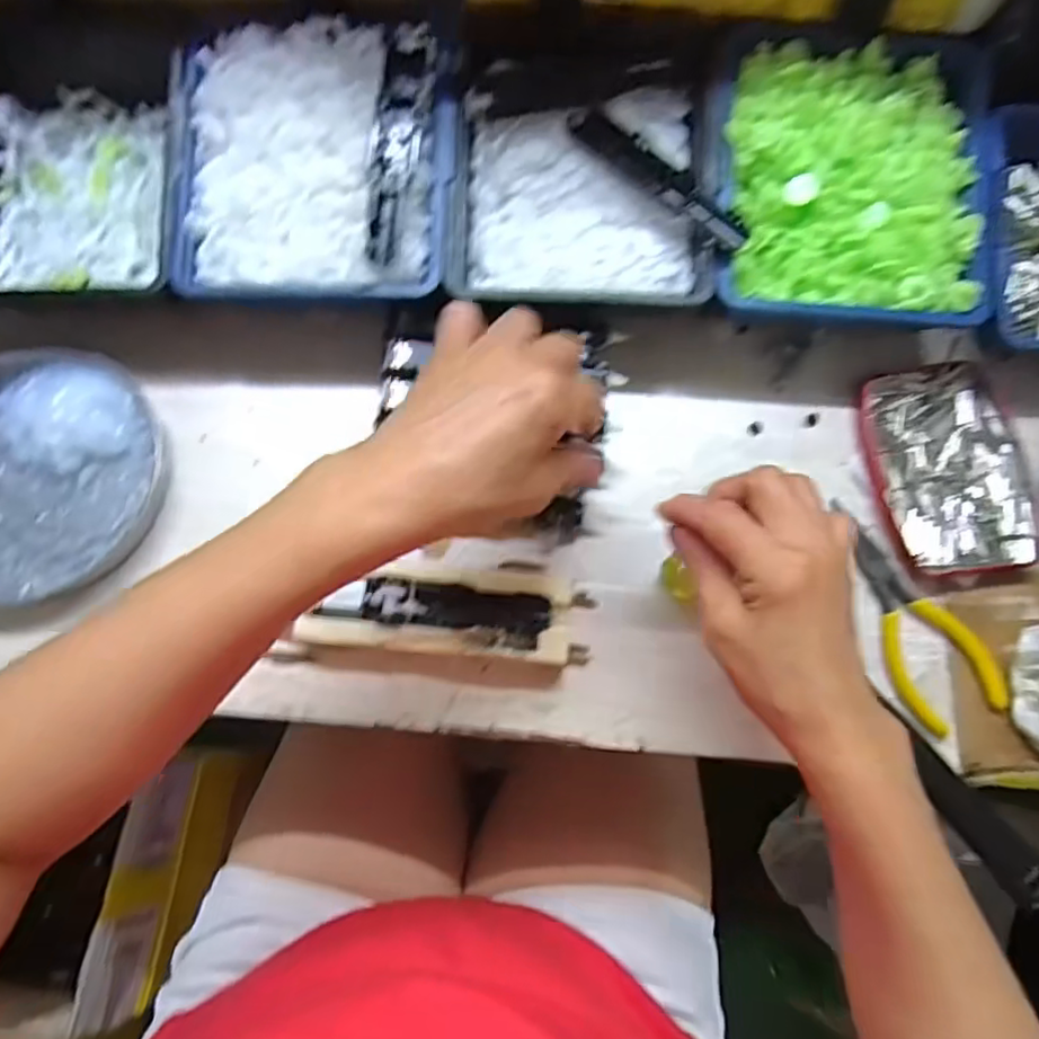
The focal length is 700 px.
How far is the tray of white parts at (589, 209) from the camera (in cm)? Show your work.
Edge pixels: (450, 237), (712, 239)
Physical size across the view: about 14.7 cm
Apparent size = sqrt((712 - 450)^2 + (239 - 237)^2) = 262 px
Distance from the camera = focal length * physical size / apparent size = 700 * 14.7 / 262 = 39.3 cm
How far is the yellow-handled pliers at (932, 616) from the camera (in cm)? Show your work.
Edge pixels: (854, 544), (1008, 713)
Physical size across the view: about 12.0 cm
Apparent size = sqrt((1008 - 854)^2 + (713 - 544)^2) = 229 px
Distance from the camera = focal length * physical size / apparent size = 700 * 12.0 / 229 = 36.7 cm
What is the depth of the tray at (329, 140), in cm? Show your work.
Edge pixels: (172, 162), (454, 162)
Physical size across the view: about 15.3 cm
Apparent size = 454 - 172 = 282 px
Distance from the camera = focal length * physical size / apparent size = 700 * 15.3 / 282 = 38.0 cm
